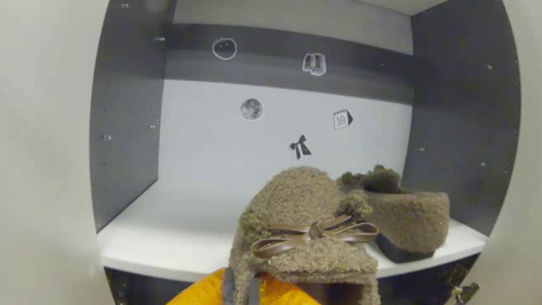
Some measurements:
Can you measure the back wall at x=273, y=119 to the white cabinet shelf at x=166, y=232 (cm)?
30.7 cm
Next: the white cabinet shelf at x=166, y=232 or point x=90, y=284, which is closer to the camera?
point x=90, y=284
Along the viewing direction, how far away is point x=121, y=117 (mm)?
283 mm
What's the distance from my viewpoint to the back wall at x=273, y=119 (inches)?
19.4 in
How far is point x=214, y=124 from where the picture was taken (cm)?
47.7 cm
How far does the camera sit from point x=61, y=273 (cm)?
13.2 cm
